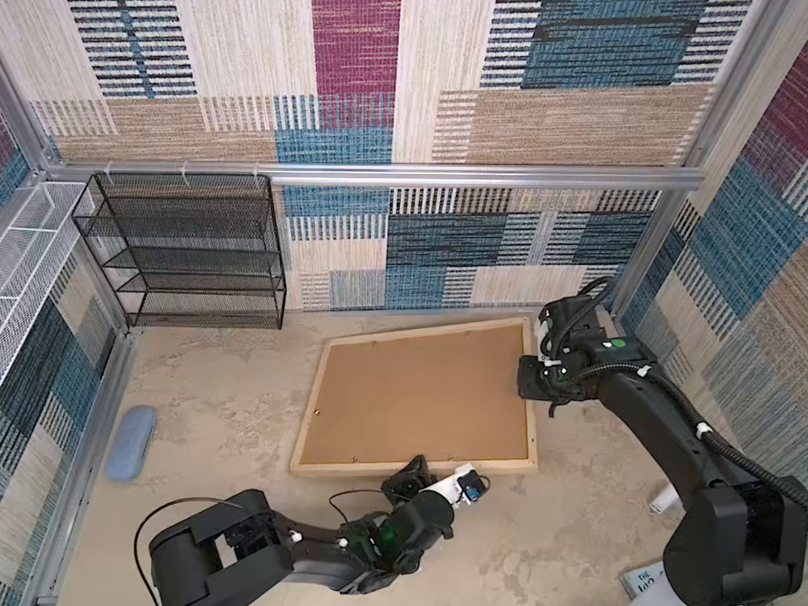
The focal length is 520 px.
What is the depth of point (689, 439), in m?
0.507
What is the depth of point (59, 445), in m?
1.006
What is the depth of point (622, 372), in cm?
58.6
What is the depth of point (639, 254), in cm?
112.3
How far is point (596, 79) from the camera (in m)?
0.864
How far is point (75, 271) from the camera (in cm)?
107.7
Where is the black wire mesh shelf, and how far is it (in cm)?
(179, 248), 112.1 cm
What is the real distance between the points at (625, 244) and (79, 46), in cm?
111.1
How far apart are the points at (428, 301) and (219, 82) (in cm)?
66.1
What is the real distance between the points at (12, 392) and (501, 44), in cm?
97.9
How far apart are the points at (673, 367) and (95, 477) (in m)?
1.179
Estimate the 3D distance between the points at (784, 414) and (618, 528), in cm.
31.0
